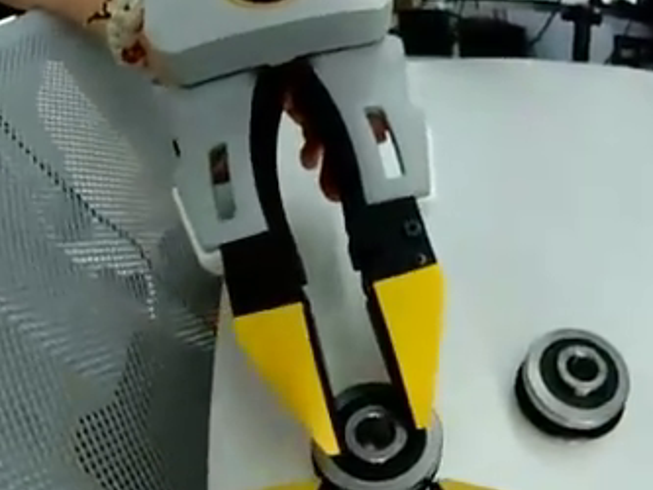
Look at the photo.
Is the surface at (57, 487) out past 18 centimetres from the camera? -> no
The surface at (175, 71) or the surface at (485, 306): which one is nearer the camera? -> surface at (175, 71)
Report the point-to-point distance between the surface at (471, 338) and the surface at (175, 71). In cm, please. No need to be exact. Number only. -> 15
